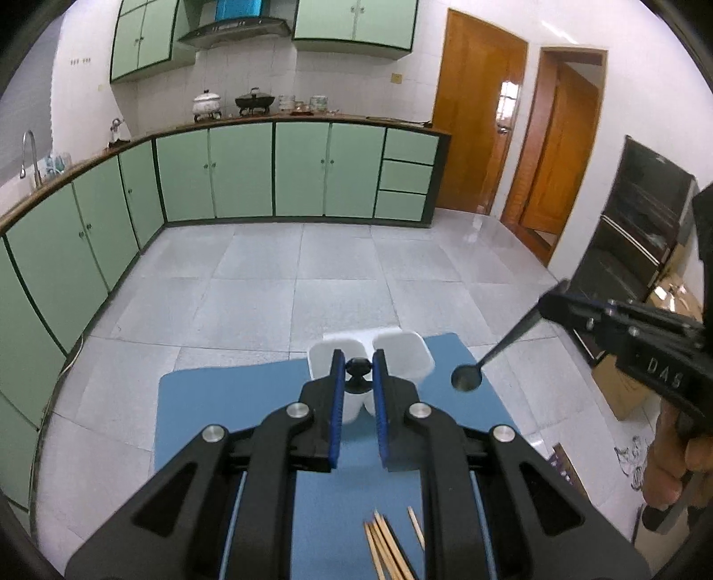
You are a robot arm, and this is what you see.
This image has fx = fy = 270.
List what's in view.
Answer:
In view are green cabinets, a range hood, pots, a faucet, wooden doors, a cardboard box, a dark rack or cabinet, a white double container, thin sticks, a dark spoon or ladle, a blue surface, a hand and black gripper tools.
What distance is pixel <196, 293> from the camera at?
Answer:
I'd say 4.2 ft.
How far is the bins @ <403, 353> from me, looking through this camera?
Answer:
1.2 ft.
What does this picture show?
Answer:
A gripper's-eye view of a kitchen with curved green cabinets, where a blue surface holds a white double container and some thin sticks, and a hand holds another black tool with a dark spoon or ladle at its tip.
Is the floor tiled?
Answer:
Yes, the floor is covered in pale tiles.
